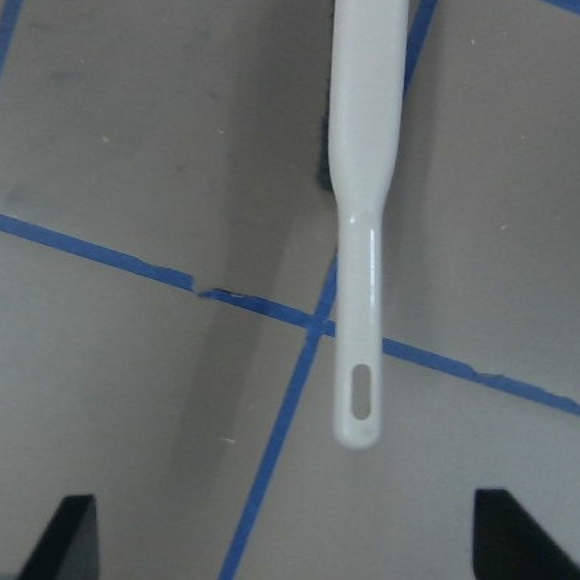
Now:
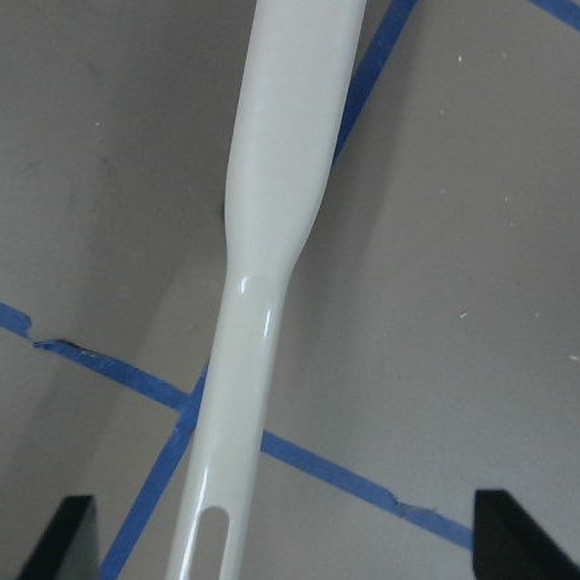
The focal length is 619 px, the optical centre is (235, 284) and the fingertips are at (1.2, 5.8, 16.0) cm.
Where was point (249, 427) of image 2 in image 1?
[373, 314]
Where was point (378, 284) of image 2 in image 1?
[437, 212]
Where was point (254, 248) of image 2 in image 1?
[356, 193]
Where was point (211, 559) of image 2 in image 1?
[363, 397]
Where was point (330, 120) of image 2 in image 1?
[396, 94]
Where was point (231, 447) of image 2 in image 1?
[364, 327]
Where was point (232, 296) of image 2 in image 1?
[345, 229]
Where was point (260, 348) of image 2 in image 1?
[372, 259]
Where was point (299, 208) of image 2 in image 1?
[384, 159]
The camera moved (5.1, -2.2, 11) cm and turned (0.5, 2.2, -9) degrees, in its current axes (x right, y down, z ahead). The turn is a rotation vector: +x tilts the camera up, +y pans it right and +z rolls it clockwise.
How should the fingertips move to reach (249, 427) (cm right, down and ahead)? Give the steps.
Match in image 1: (373, 314)
Lens distortion: small
With the camera's turn undone = (373, 314) rotated by (-0.5, -2.2, 9) degrees = (342, 338)
Disparity in x = 342 − 249 = 93 px
Pixels from centre = 342 − 235 = 107 px
Depth = (focal length × move right − pixels from centre × move ahead) ÷ disparity = (619 × 5.1 − 107 × 11) ÷ 93 = (3156.9 − 1177) ÷ 93 = 1979.9 ÷ 93 = 21.3 cm
Right of the camera = (x − centre x) × depth ÷ focal length = (249 − 235) × 21.3 ÷ 619 = 0.5 cm
Down from the camera = (y − centre y) × depth ÷ focal length = (427 − 284) × 21.3 ÷ 619 = 4.9 cm
Offset = (right, down, depth) − fingertips = (0.5, 4.9, 21.3) − (1.2, 5.8, 16.0) = (-0.7, -0.9, 5.3) cm
Would the fingertips close on that exact spot? no
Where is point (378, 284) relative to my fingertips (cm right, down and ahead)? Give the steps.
Match in image 1: (437, 212)
Lens distortion: small
With the camera's turn undone = (437, 212) rotated by (-0.5, -2.2, 9) degrees = (419, 248)
Disparity in x = 419 − 378 = 41 px
Pixels from centre = 419 − 235 = 184 px
Depth = (focal length × move right − pixels from centre × move ahead) ÷ disparity = (619 × 5.1 − 184 × 11) ÷ 41 = (3156.9 − 2024) ÷ 41 = 1132.9 ÷ 41 = 27.6 cm
Right of the camera = (x − centre x) × depth ÷ focal length = (378 − 235) × 27.6 ÷ 619 = 6.4 cm
Down from the camera = (y − centre y) × depth ÷ focal length = (284 − 284) × 27.6 ÷ 619 = 0.0 cm
Offset = (right, down, depth) − fingertips = (6.4, 0.0, 27.6) − (1.2, 5.8, 16.0) = (5.2, -5.8, 11.6) cm
Would the fingertips close on that exact spot? no
